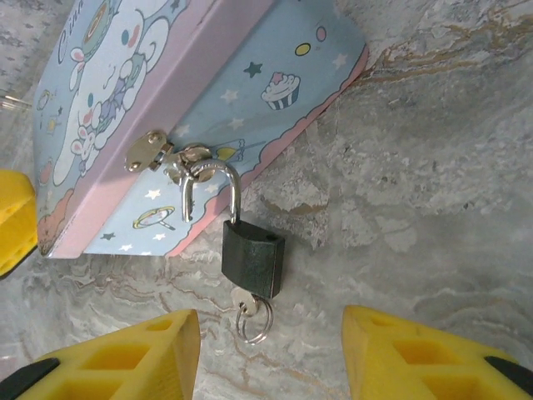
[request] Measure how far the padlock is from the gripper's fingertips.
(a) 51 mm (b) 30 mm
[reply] (a) 51 mm
